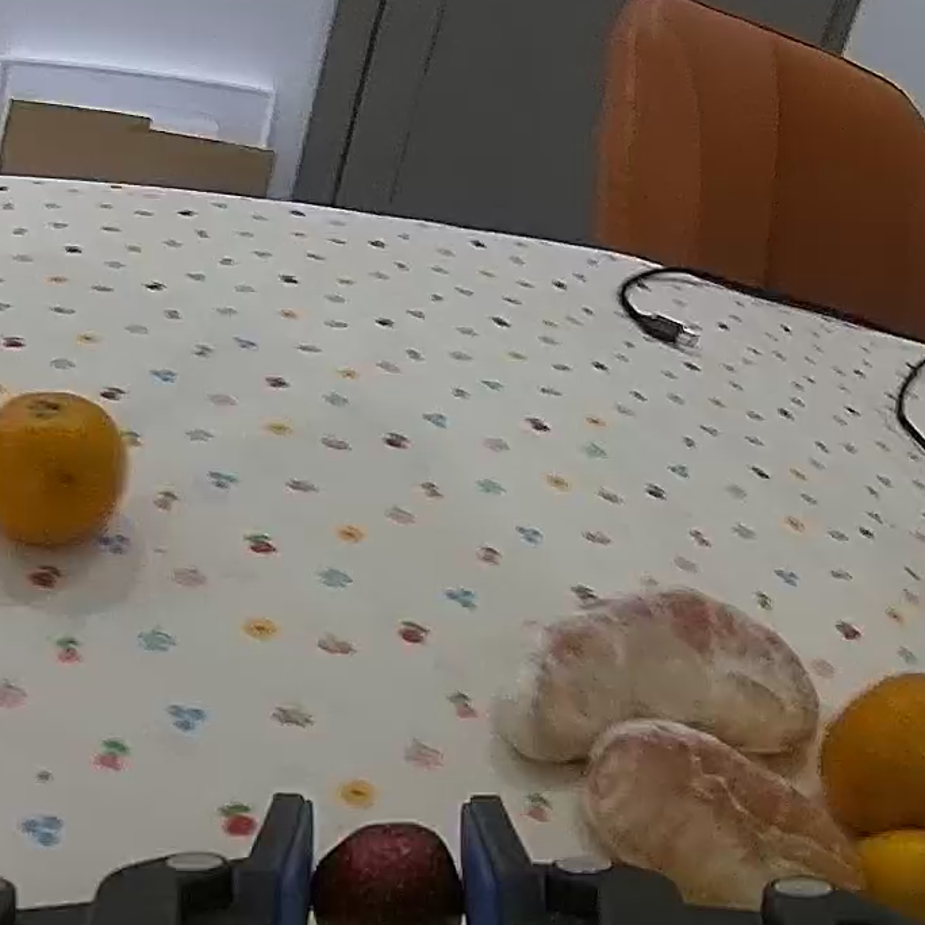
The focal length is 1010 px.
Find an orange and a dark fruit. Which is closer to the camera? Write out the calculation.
Orange: at (46, 468), depth ~ 22.0 cm
Dark fruit: at (384, 890), depth ~ 12.3 cm
Compare the depths: 12.3 < 22.0
Answer: dark fruit
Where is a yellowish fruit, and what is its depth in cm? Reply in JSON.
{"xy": [902, 749], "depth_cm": 20.7}
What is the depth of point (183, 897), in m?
0.10
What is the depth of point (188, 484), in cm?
27.1
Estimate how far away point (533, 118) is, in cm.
158.2
